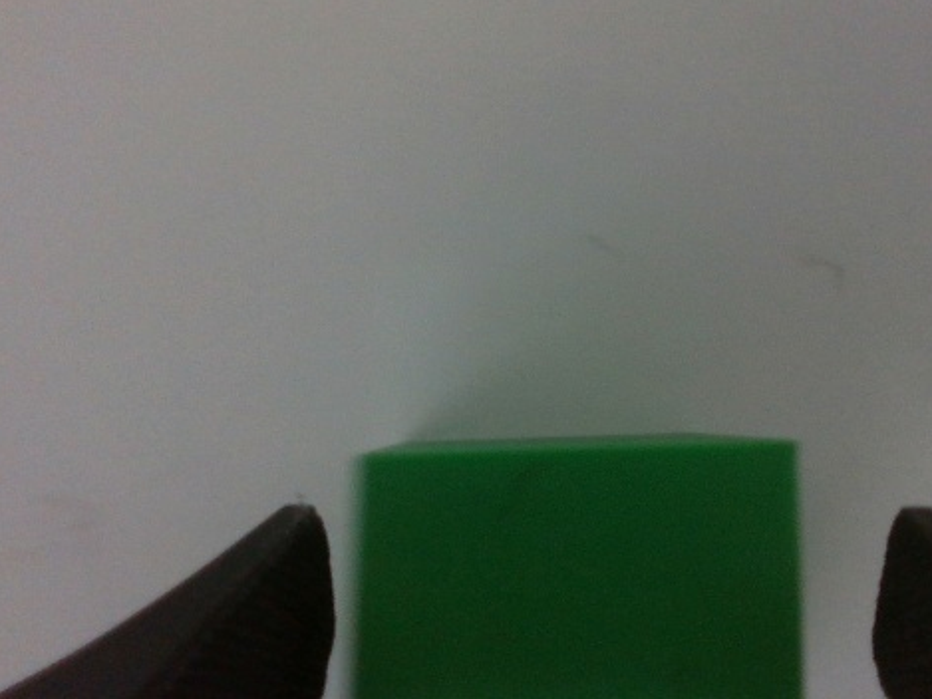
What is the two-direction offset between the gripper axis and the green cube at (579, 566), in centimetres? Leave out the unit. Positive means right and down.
[-0.4, -0.9]
